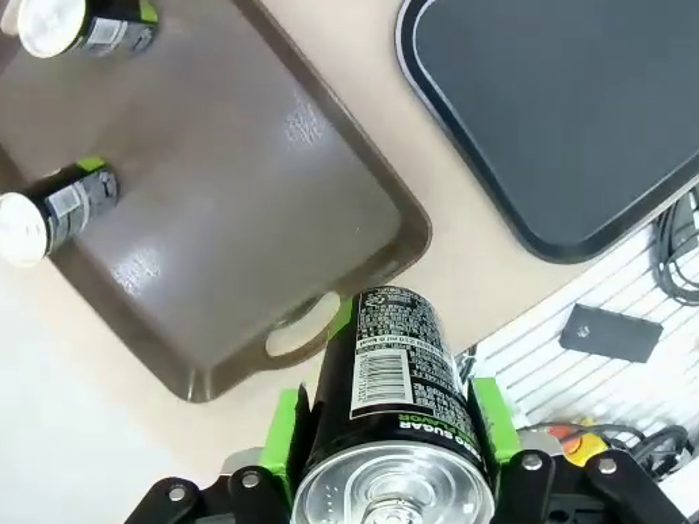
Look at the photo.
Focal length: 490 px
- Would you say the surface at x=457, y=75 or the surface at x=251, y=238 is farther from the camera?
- The surface at x=251, y=238
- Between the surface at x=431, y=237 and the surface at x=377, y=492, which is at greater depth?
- The surface at x=431, y=237
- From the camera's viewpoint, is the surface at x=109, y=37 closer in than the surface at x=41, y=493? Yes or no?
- Yes
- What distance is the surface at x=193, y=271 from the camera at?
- Around 41.4 centimeters
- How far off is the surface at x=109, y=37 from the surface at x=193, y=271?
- Around 21.2 centimeters
